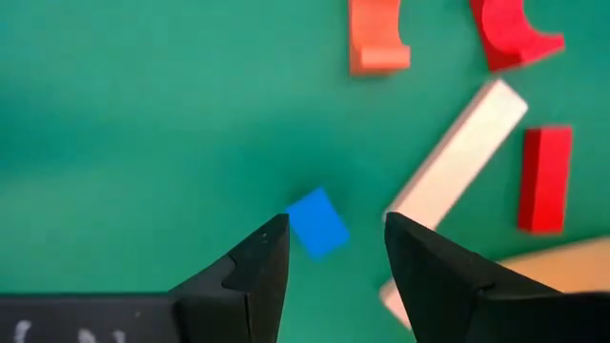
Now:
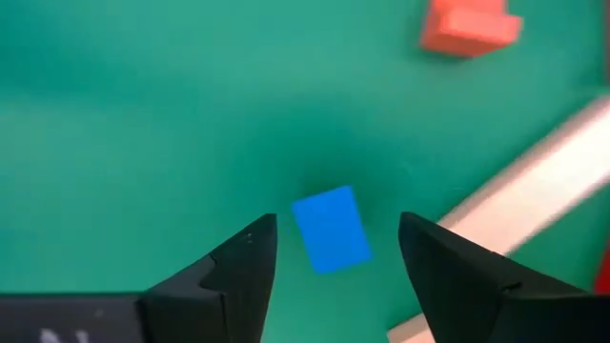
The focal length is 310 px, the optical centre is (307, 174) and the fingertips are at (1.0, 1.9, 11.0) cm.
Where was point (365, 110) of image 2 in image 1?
[321, 128]
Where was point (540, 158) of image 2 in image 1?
[454, 137]
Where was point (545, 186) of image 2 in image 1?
[461, 156]
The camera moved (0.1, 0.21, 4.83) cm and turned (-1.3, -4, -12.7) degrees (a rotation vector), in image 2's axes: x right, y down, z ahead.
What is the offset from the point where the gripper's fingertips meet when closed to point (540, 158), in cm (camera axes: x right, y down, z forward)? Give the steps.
In image 1: (454, 137)
Lens distortion: small
With the camera's turn undone = (454, 137) rotated by (1.3, 4, 12.7) degrees = (487, 165)
Parallax in x = 487 − 540 = -53 px
Pixels from centre = 487 − 307 = 180 px
Depth = (focal length × move right − pixels from centre × move ahead) / parallax = (310 × 0.1 − 180 × 4.83) / (-53) = (31 − 869.4) / (-53) = -838.4 / (-53) = 15.8 cm
Right of the camera ≈ 12.1 cm
Down from the camera ≈ -0.8 cm
From the fingertips = (right, down, depth) − fingertips = (12.1, -0.8, 15.8) − (1.0, 1.9, 11.0) = (11.1, -2.7, 4.8) cm
Is that point where the fingertips would close? no
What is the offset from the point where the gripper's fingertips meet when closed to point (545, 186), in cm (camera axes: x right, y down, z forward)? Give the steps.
In image 1: (461, 156)
Lens distortion: small
With the camera's turn undone = (461, 156) rotated by (1.3, 4, 12.7) degrees = (490, 186)
Parallax in x = 490 − 545 = -55 px
Pixels from centre = 490 − 307 = 183 px
Depth = (focal length × move right − pixels from centre × move ahead) / parallax = (310 × 0.1 − 183 × 4.83) / (-55) = (31 − 883.89) / (-55) = -852.89 / (-55) = 15.5 cm
Right of the camera ≈ 12.1 cm
Down from the camera ≈ 0.6 cm
From the fingertips = (right, down, depth) − fingertips = (12.1, 0.6, 15.5) − (1.0, 1.9, 11.0) = (11.1, -1.3, 4.5) cm
Is that point where the fingertips would close? no
